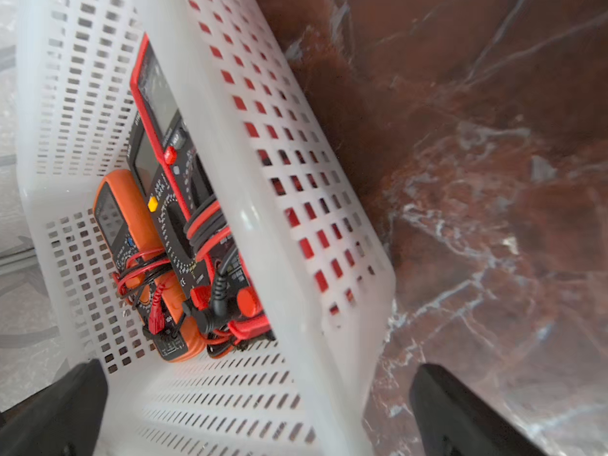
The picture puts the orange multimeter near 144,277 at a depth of 11.0 inches.
